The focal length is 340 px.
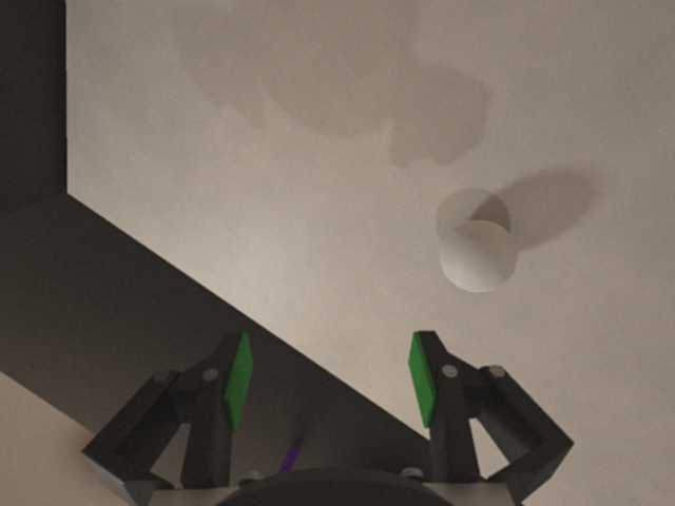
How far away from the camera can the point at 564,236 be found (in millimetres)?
186

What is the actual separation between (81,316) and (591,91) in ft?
9.261

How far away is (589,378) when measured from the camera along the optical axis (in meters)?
0.226

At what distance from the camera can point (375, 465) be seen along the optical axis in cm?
198.3

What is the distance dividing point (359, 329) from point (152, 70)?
233 millimetres

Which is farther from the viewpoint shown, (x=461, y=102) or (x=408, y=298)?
(x=408, y=298)

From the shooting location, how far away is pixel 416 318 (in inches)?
9.78

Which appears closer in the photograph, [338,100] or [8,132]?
[338,100]

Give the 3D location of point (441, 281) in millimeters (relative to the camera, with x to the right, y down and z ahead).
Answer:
(70, 19, 226)

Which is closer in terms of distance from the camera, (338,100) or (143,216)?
(338,100)

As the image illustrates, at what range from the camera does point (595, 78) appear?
148 millimetres

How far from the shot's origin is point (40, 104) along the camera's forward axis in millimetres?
248

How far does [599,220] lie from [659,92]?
0.061m

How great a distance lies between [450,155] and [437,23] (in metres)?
0.062

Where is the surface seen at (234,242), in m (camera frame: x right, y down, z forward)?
(-0.082, -0.008, 0.270)

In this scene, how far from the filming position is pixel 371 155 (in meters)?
0.198

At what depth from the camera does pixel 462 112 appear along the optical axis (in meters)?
0.171

